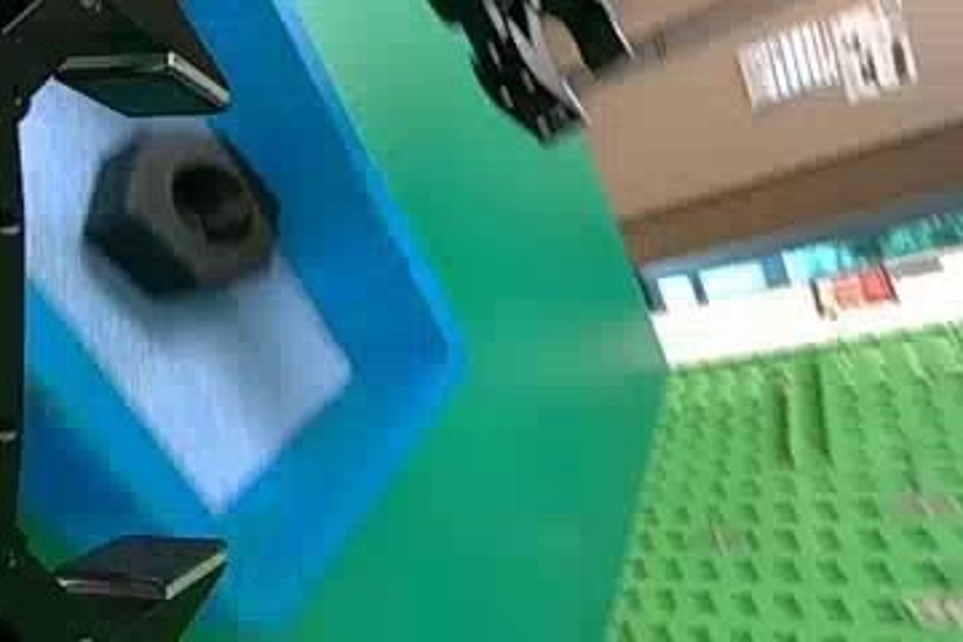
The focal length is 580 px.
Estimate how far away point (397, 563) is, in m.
0.482
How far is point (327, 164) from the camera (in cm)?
38.0
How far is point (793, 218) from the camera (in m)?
2.398
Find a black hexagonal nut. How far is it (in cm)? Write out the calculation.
Position in the image: (177, 180)
Endpoints: (89, 215), (276, 215)
Size in the image = 276 - 89 = 187 px
Actual size: about 11.3 cm
Depth = focal length * actual size / size in the image = 580 * 11.3 / 187 = 35.0 cm
